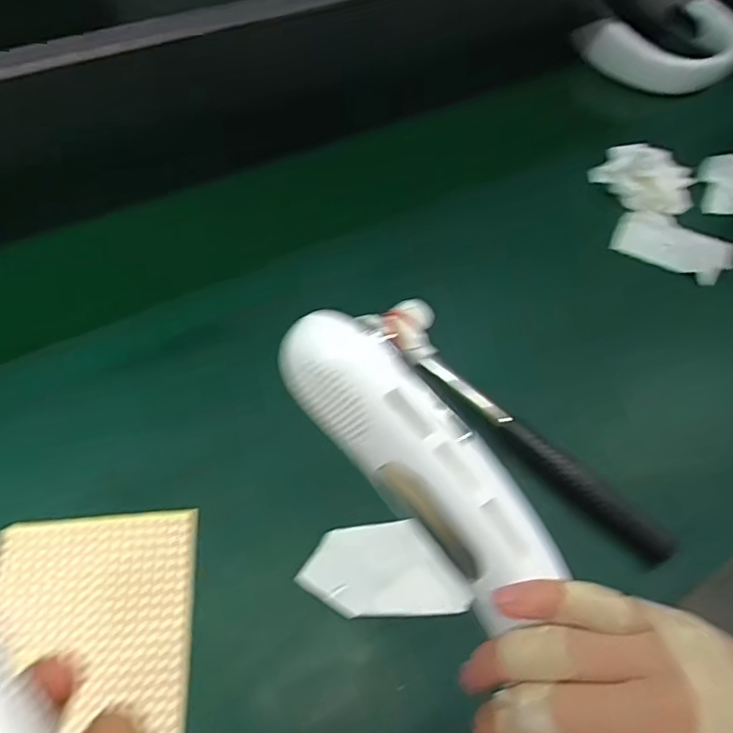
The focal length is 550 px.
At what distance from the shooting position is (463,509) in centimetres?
21.7

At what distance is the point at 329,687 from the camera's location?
0.341m

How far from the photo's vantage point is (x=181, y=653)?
0.319 metres

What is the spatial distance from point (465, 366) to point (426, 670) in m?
0.309

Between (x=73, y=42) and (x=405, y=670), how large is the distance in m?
0.776

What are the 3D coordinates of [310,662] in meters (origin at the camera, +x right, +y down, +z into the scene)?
(-0.037, 0.193, 0.360)

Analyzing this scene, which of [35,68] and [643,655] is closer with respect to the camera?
[643,655]

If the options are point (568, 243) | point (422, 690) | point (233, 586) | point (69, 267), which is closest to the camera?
point (422, 690)

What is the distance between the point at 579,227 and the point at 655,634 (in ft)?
1.408

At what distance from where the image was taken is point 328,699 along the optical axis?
0.336 meters

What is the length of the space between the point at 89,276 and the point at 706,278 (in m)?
0.549

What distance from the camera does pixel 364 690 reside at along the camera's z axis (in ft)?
1.085

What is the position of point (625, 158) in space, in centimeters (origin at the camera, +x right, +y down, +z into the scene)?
(25.7, -20.6, 54.5)

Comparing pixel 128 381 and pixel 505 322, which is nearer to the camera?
pixel 128 381

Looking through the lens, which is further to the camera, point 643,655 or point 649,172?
point 649,172

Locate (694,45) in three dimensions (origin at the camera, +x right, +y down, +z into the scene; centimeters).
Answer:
(42.6, -41.7, 71.3)

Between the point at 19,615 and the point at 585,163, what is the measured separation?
608mm

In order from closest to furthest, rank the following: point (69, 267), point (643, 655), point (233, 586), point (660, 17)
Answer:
point (643, 655), point (233, 586), point (69, 267), point (660, 17)

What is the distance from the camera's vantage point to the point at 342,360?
0.713 ft

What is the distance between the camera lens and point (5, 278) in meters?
0.454

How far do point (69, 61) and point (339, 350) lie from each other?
2.241 ft

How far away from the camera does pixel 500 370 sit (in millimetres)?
528

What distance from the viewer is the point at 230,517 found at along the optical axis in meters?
0.435
